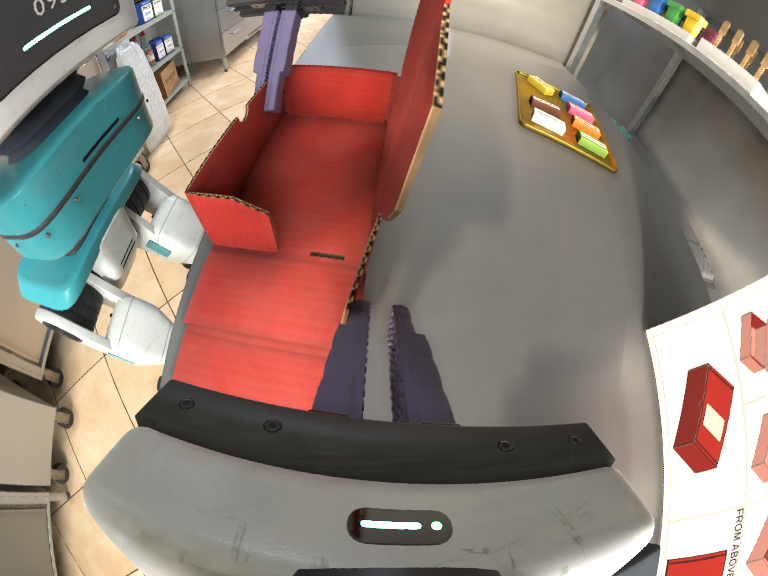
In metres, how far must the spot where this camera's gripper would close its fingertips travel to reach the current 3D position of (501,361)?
0.101

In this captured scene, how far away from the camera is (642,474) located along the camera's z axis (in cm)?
18.0

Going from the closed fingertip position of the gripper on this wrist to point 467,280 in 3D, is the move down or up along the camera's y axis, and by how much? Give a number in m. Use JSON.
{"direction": "up", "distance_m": 0.027}

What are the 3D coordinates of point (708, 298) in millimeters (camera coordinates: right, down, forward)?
(518, 17, 297)

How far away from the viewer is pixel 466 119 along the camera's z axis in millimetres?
374

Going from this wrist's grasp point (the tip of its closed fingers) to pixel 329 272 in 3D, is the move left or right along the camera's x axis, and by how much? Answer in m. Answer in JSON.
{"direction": "left", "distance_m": 0.039}

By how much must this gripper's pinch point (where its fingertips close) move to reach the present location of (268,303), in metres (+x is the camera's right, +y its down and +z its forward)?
(-0.083, -0.009, 0.012)

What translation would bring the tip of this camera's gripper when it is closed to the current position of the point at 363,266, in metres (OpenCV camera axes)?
(-0.008, -0.033, -0.036)

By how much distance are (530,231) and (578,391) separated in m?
0.163

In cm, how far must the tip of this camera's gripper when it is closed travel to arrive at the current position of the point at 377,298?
3.0

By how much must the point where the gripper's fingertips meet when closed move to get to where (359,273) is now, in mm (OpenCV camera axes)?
(-10, -29, -36)

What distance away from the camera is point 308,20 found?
2.836m

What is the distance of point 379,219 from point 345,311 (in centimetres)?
5.9

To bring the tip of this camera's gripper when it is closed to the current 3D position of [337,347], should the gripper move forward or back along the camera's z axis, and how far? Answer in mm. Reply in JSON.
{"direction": "back", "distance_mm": 74}

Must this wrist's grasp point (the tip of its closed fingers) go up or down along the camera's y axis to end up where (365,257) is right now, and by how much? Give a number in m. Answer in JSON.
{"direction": "up", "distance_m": 0.038}

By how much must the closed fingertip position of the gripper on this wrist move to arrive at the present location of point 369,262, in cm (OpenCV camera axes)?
(-0.8, -4.1, 4.1)

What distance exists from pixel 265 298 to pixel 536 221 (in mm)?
274

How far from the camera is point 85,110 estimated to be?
19.1cm

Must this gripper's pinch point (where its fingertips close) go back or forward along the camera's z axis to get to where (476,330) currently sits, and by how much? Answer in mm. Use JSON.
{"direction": "forward", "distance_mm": 24}

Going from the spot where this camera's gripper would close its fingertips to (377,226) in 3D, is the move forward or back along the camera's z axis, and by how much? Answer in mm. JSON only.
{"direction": "back", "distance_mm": 25}
